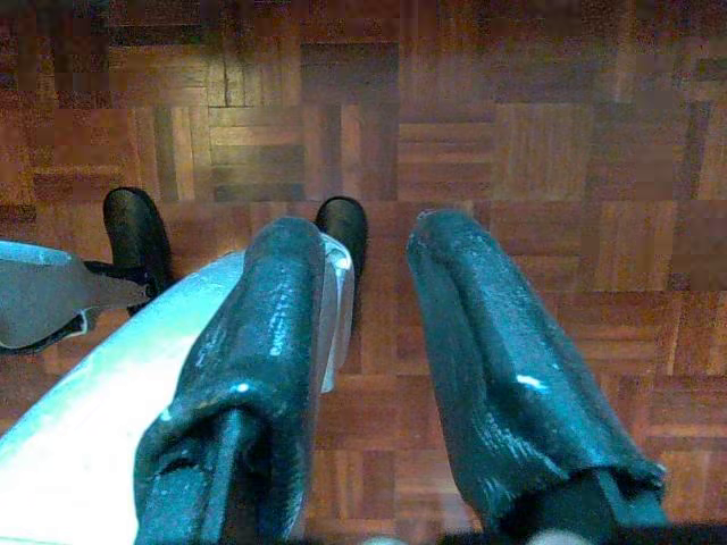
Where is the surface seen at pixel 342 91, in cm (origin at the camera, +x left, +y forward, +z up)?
(2.4, 61.9, 24.3)

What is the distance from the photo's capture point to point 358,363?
69.6 centimetres

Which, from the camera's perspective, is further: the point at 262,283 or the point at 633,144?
the point at 633,144

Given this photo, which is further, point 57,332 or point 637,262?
point 637,262

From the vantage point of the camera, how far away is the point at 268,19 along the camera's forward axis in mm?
600

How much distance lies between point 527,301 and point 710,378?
0.84 metres

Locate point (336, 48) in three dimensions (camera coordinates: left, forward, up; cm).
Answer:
(3.1, 60.8, 29.7)

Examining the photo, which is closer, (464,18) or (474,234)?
(474,234)

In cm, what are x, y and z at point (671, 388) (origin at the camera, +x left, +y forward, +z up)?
(-49.1, 70.7, -18.8)

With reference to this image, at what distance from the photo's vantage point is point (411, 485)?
29.01 inches

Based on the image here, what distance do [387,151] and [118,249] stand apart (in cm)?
39.4

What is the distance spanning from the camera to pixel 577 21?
0.60 metres

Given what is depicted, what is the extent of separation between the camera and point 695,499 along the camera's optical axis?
2.441 ft

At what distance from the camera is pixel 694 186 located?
64.4cm

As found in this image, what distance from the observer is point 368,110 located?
0.62 metres

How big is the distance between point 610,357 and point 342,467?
1.506 feet

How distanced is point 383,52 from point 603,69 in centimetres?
30.1

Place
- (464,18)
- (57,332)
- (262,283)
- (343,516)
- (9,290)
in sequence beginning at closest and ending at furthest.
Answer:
1. (262,283)
2. (9,290)
3. (57,332)
4. (464,18)
5. (343,516)

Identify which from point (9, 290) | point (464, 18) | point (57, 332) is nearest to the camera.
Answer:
point (9, 290)

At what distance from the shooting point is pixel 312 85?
619mm

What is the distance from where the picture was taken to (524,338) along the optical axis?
59mm

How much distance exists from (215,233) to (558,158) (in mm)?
503

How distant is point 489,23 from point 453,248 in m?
0.63
